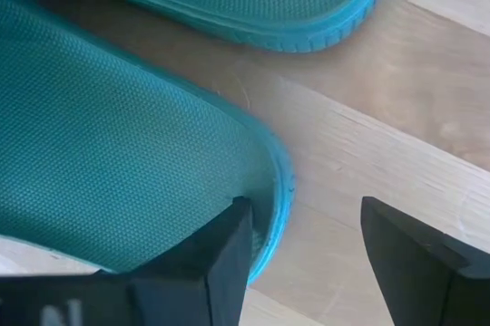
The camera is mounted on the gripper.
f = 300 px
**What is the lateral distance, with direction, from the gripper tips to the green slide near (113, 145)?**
Left: 85 millimeters

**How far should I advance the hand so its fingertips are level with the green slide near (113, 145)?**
26 millimeters

